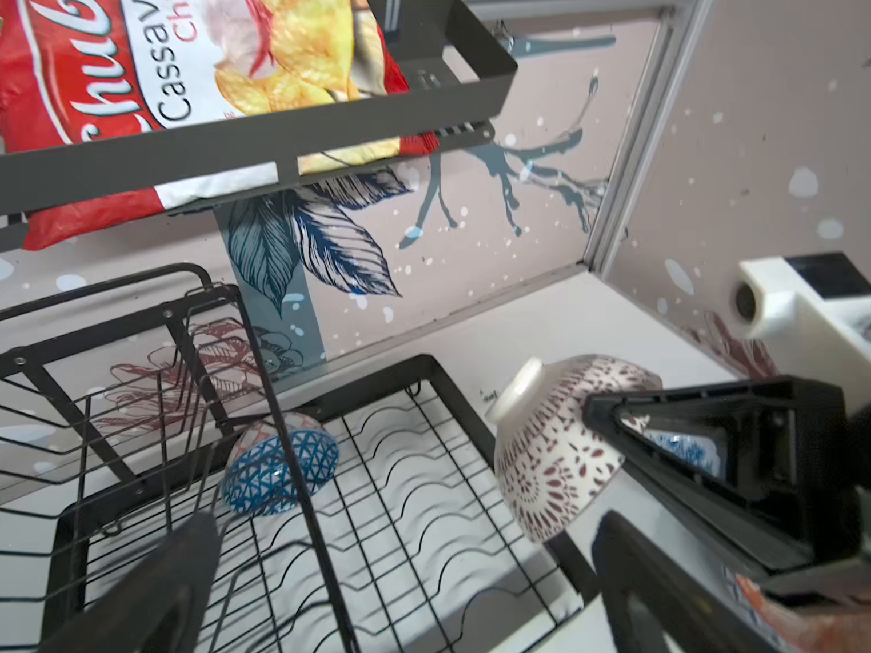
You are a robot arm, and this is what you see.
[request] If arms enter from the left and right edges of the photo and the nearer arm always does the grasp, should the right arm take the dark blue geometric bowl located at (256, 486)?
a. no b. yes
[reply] a
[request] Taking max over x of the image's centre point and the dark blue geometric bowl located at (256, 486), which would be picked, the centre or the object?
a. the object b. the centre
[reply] b
